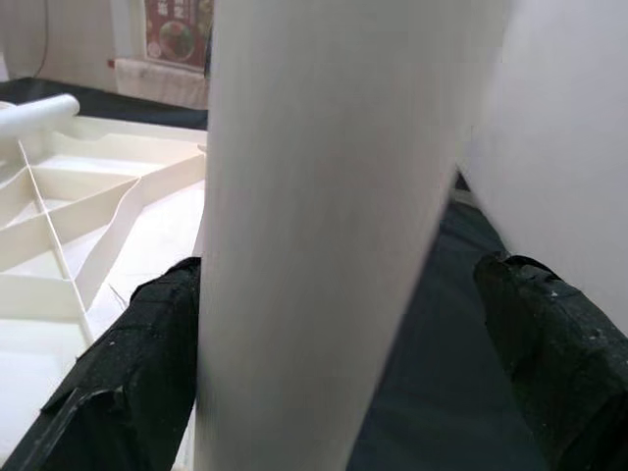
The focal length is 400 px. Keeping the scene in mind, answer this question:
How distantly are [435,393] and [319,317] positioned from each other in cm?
22.9

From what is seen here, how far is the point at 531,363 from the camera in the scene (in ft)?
0.243

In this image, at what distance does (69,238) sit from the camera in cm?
31.8

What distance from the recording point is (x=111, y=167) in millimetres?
447

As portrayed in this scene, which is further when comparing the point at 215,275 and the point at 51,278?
the point at 51,278

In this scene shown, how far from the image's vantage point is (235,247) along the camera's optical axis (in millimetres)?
61

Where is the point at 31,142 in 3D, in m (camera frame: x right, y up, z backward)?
(-0.313, 0.100, -0.435)

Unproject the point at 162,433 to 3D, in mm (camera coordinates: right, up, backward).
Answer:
(-26, -34, -67)

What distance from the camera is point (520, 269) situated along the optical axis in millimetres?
86

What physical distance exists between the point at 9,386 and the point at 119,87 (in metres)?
1.022

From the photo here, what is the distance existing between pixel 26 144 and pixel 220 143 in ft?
1.592

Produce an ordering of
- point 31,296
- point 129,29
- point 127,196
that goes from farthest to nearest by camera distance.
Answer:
point 129,29 → point 127,196 → point 31,296

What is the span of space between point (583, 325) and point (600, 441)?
0.017 m

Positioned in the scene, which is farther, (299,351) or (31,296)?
(31,296)

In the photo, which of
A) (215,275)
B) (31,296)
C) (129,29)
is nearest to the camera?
(215,275)

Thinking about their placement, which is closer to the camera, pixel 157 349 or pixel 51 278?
pixel 157 349

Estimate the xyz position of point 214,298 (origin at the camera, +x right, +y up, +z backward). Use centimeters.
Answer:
(-1.7, -1.1, -6.7)

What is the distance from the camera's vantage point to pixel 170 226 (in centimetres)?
35.7

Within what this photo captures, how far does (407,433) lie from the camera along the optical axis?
0.230 m

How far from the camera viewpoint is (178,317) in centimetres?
7.4

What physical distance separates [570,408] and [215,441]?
63 millimetres

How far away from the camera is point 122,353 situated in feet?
0.205

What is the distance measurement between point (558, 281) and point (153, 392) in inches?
3.14
